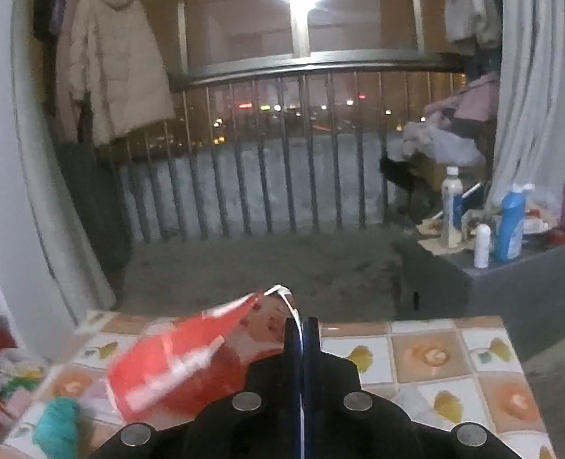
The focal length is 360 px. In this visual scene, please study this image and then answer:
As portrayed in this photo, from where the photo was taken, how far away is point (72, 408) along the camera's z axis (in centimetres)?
31.2

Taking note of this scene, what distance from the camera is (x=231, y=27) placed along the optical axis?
6.328 feet

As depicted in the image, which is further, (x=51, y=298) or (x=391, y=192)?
(x=391, y=192)

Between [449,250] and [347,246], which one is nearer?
[449,250]

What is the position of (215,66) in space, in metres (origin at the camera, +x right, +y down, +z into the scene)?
(-0.413, -0.990, 1.991)

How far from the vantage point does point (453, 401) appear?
31.9 cm

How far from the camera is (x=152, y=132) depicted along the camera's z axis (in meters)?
2.128

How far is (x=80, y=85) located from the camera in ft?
4.469

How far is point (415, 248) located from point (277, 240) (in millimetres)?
1320

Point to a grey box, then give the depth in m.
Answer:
(519, 285), 0.773 m

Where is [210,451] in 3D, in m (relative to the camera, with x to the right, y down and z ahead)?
(-0.015, 0.044, 0.061)

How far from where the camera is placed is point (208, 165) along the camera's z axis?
2193 mm

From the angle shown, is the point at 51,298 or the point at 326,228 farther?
the point at 326,228

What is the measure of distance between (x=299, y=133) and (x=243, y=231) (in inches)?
28.13

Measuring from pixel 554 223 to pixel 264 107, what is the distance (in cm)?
170.2

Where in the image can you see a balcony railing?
(273, 162)

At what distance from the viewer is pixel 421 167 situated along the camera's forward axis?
1.382 m

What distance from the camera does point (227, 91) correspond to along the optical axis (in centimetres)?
205.6

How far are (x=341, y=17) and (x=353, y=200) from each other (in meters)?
1.161

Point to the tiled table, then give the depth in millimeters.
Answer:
(472, 361), 371 millimeters
